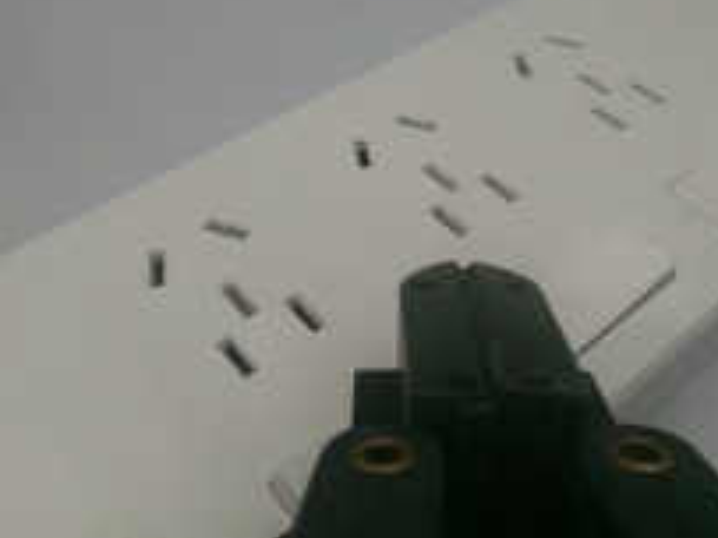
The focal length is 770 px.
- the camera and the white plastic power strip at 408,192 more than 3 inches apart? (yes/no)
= Yes.
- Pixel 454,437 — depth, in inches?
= 3.0
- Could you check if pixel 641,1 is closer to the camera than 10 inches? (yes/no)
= Yes.
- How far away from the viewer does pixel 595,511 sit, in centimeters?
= 6.6
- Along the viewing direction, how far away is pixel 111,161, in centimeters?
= 18.6
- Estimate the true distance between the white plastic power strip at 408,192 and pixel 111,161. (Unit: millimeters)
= 82
